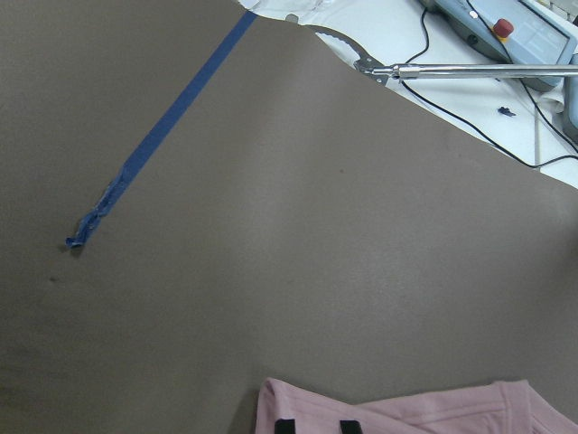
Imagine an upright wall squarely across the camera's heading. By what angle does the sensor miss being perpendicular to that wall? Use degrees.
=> 36°
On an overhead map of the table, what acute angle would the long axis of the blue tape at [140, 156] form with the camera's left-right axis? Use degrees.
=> 70°
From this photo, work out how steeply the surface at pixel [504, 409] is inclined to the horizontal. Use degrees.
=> 1°
